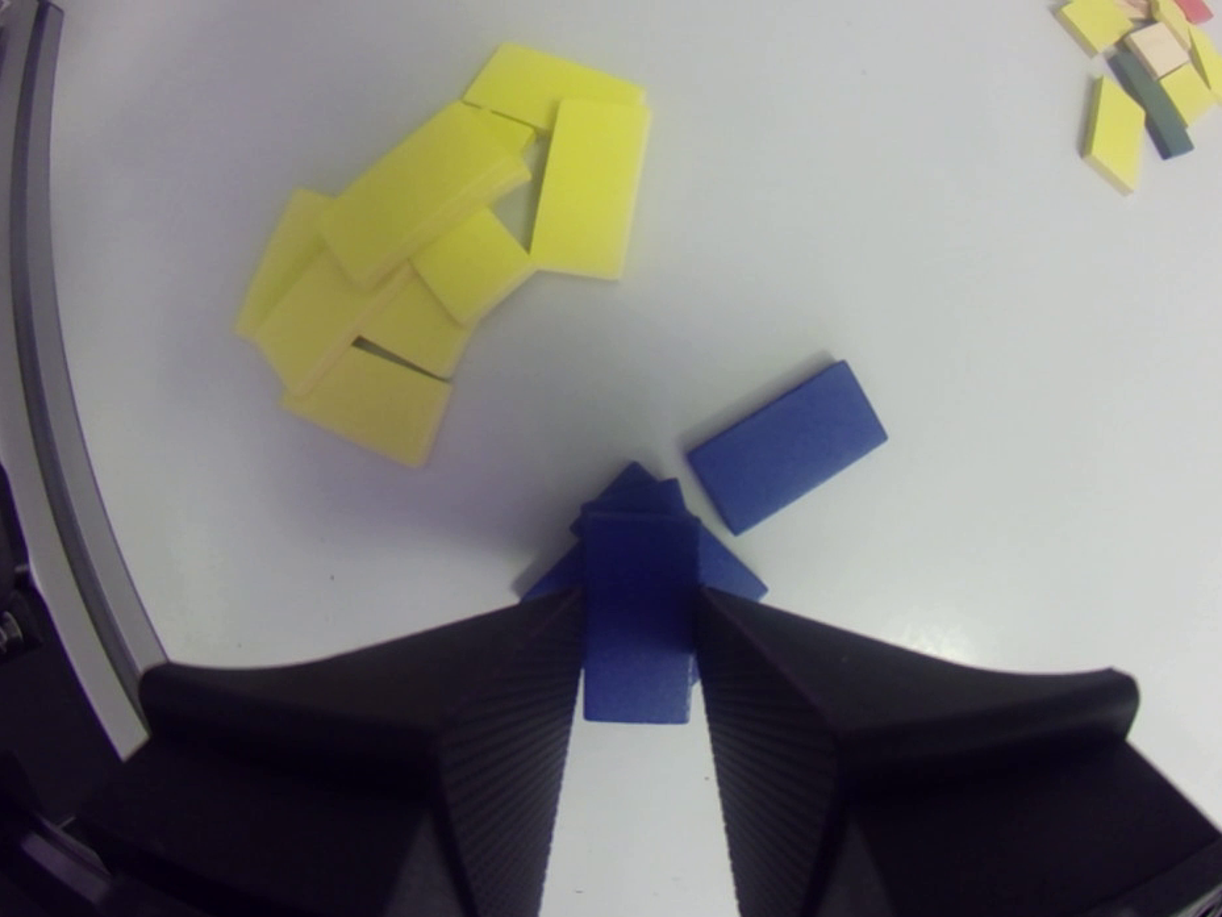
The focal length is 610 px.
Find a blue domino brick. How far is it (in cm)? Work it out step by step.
Location: (767, 462)
Endpoints: (764, 407), (813, 488)
Span in the image = √((813 - 764)² + (488 - 407)²) = 95 px
Real span ≈ 2.1 cm
Distance from the camera = focal length · real span / span in the image = 610 · 2.1 / 95 = 13.5 cm
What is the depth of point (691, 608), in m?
0.13
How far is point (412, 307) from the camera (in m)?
0.13
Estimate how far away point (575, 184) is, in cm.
12.6
